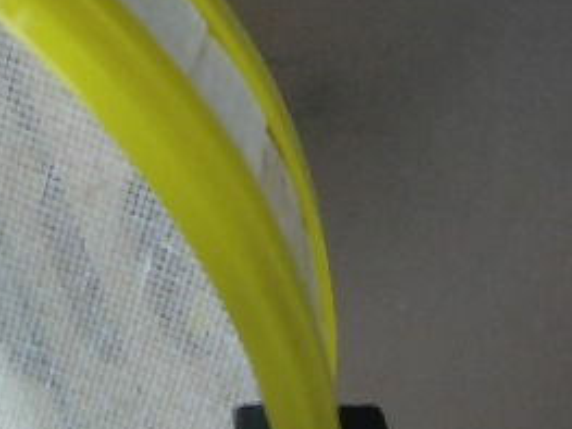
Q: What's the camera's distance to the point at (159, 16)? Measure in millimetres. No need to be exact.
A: 124 mm
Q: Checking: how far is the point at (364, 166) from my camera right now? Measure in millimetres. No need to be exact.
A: 314 mm
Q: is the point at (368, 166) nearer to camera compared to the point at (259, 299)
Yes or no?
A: No
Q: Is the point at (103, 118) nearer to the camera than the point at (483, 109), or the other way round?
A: The point at (103, 118)
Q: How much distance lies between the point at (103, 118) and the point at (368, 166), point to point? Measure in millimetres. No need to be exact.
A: 206 mm
